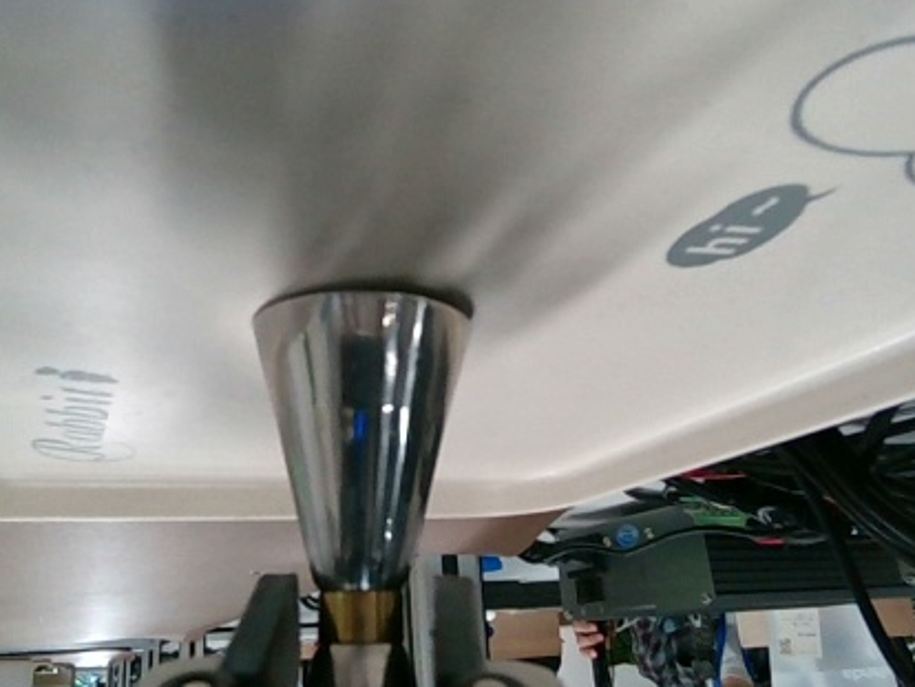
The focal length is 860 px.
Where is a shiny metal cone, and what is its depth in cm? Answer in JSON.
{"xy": [356, 361], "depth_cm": 14.6}
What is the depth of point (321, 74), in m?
0.09
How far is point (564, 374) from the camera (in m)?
0.20
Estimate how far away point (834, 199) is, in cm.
13.1
